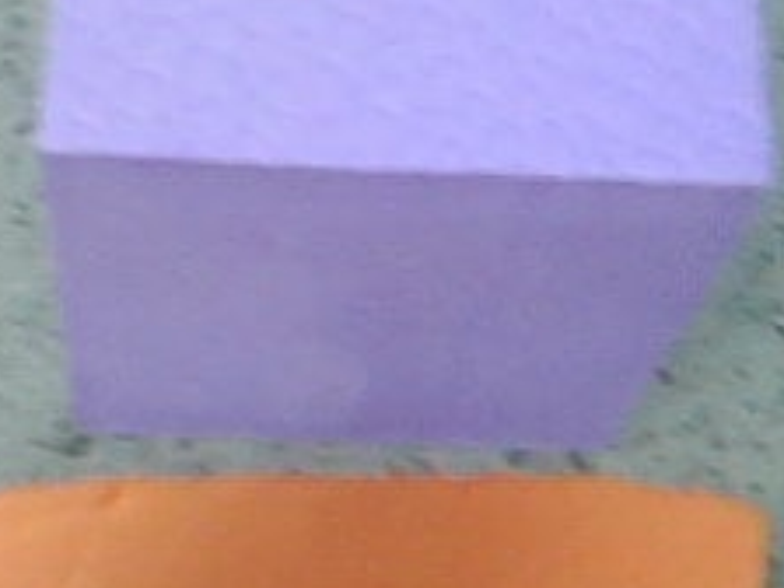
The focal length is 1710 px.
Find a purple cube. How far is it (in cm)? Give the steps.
Location: (407, 117)
Opposite edges: (50, 50), (761, 50)
Size in the image = 761 − 50 = 711 px
True size ≈ 5.9 cm
Depth = focal length × true size / size in the image = 1710 × 5.9 / 711 = 14.2 cm
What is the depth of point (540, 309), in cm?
16.2
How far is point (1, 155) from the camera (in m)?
0.205
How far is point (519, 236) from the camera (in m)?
0.148
